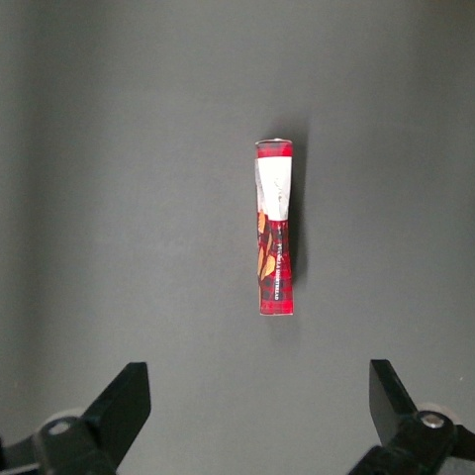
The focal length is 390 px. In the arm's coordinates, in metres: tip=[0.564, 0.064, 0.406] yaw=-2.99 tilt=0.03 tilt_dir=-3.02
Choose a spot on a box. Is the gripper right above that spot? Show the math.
Box: pixel (274, 237)
Going straight down, the gripper lands at: (266, 242)
Gap right in the image: about 0.010 m
Gap up in the image: about 0.010 m
Image right, in the arm's axes = (cos(yaw), sin(yaw)) = (cos(-2.99), sin(-2.99)) = (-0.989, -0.151)
Image up, in the arm's axes = (-sin(yaw), cos(yaw)) = (0.151, -0.989)
Move = gap right * image right + gap up * image up = 0.010 * (-0.989, -0.151) + 0.010 * (0.151, -0.989) = (-0.008, -0.011) m
Target = tip + move = (0.564, 0.064) + (-0.008, -0.011) = (0.556, 0.053) m
Distance to move = sqrt((-0.008)^2 + (-0.011)^2) = 0.014 m
Lined up (within 0.02 m)? 0.014 < 0.02, so yes
